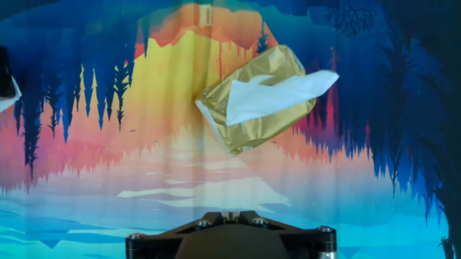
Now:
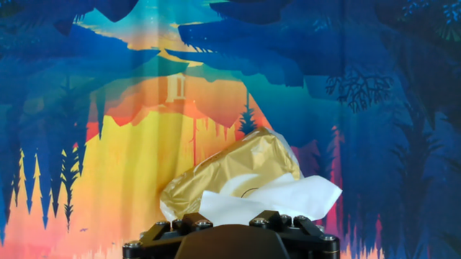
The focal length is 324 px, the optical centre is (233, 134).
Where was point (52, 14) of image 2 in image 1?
out of view
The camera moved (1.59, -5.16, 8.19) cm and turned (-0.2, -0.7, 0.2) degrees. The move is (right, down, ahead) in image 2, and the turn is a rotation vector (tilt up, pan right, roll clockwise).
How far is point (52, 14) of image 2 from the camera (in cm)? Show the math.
In image 1: out of view, so can't triangulate
Depth by eye ≈ 34.1 cm
